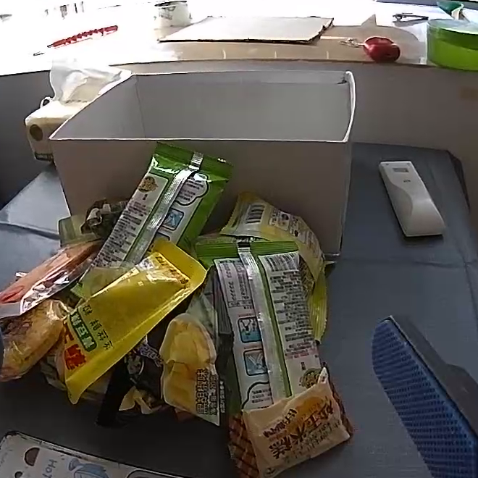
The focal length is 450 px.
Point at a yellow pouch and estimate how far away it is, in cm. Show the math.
Pixel: (124, 311)
Edge pixels: (63, 366), (184, 252)
Apparent size = √((184 − 63)² + (366 − 252)²) = 166 px
Physical size ≈ 11.3 cm
Distance = focal length × physical size / apparent size = 450 × 11.3 / 166 = 30.6 cm
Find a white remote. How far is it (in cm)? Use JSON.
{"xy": [418, 216], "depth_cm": 39.5}
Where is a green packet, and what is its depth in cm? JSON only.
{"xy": [181, 187], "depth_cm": 35.2}
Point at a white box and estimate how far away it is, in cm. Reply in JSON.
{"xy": [282, 125], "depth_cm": 54.9}
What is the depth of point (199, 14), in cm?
90.2
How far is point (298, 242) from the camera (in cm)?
34.0
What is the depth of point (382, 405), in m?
0.260
